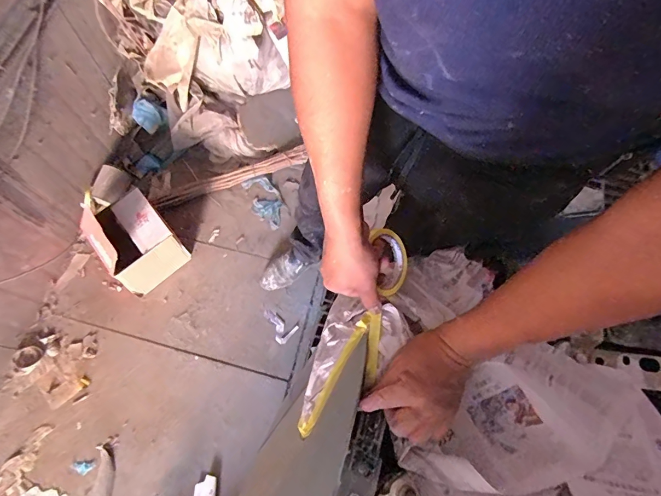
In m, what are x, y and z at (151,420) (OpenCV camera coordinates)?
(-0.573, 0.547, 1.200)

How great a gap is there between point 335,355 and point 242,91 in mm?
1273

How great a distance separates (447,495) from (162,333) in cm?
107.9

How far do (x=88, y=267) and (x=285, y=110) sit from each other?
37.23 inches

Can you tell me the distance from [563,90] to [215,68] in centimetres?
137.1

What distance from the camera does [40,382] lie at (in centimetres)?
122.7

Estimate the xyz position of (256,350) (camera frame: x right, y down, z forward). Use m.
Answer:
(-0.251, 0.339, 1.280)

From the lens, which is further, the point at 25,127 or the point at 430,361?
the point at 25,127

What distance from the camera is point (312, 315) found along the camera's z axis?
1.310 meters

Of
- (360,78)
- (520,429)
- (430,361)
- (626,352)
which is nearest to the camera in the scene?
(360,78)

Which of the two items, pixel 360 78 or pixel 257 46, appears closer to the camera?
pixel 360 78

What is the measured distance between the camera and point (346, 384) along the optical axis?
538 mm

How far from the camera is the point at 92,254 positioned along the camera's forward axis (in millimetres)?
1390

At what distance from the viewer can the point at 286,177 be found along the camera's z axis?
1470 mm

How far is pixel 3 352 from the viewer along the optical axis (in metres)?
1.183

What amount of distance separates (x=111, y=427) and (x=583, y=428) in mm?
1261

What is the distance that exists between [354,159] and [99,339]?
122.4 centimetres

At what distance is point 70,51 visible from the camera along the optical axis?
118.4cm

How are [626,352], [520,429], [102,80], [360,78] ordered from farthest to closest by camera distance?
[102,80] > [626,352] > [520,429] > [360,78]

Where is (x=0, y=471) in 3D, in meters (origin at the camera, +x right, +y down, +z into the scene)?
(-1.016, 0.685, 1.128)

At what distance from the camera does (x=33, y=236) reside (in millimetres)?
1199

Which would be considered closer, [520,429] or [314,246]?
[520,429]

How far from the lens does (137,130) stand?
1.527 meters
